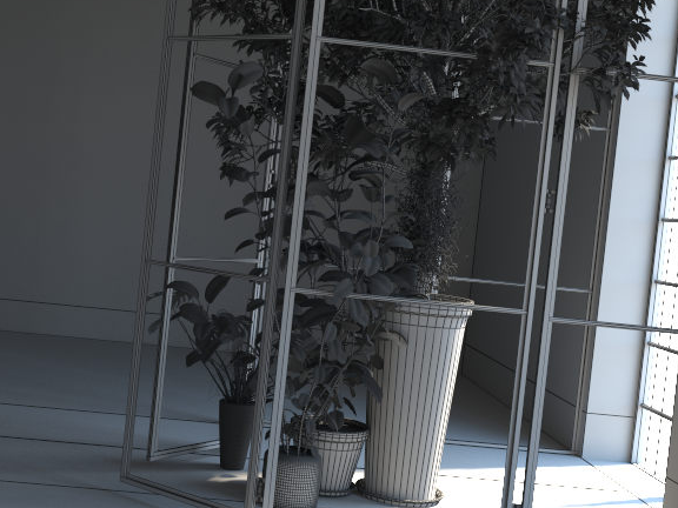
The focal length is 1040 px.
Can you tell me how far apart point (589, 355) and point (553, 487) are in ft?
4.19

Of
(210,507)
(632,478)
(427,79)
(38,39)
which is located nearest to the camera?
(210,507)

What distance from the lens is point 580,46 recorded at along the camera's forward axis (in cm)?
474

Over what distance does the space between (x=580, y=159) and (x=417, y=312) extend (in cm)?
299

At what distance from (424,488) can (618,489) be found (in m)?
1.54

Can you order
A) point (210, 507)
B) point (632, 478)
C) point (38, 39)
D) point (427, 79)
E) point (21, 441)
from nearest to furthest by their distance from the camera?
point (210, 507) < point (427, 79) < point (21, 441) < point (632, 478) < point (38, 39)

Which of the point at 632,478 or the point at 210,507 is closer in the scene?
the point at 210,507

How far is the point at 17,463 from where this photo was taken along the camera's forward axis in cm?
545

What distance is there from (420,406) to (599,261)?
7.77ft

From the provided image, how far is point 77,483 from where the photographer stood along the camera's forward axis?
5.22 metres

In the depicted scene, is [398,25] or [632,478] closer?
[398,25]

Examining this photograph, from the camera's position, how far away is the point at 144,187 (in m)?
10.3

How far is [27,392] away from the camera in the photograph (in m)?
7.34

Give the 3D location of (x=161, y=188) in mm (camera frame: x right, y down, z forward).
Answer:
(-1768, -652, 10321)

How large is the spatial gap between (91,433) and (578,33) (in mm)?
3686

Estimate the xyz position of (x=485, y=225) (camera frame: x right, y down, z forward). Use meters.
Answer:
(1.44, -0.29, 10.39)

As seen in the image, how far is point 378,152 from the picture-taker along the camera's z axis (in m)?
4.58

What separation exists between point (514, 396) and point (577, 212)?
131 inches

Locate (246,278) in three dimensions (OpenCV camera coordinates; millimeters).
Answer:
(-421, 110, 4738)

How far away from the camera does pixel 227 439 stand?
5.81 meters

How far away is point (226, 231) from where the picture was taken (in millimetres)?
10414

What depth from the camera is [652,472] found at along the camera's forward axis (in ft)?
23.0
